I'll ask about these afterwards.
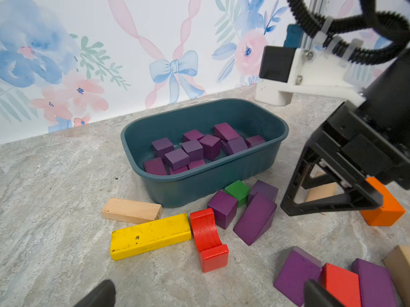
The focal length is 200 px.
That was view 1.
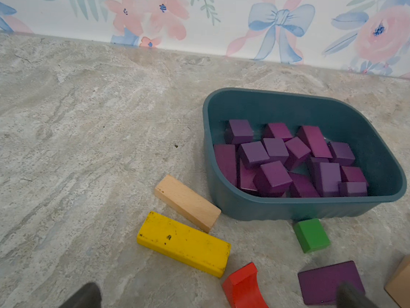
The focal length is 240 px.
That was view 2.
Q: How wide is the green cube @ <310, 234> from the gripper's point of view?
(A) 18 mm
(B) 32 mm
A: (B) 32 mm
